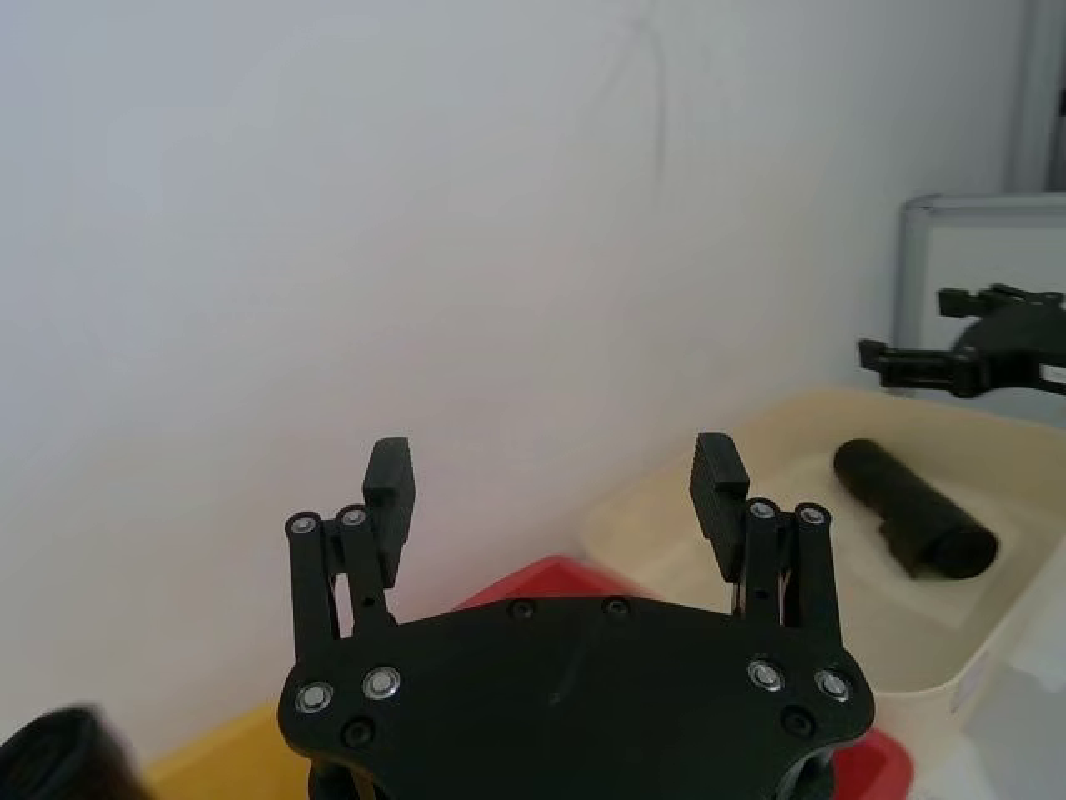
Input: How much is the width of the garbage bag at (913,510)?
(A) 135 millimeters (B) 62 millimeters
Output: (B)
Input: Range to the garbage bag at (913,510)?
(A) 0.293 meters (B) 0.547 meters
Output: (B)
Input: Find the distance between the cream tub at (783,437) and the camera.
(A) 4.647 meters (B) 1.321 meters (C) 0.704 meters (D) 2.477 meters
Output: (C)
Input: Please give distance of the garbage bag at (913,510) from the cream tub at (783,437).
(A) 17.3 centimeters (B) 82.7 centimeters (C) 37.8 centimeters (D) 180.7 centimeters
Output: (A)
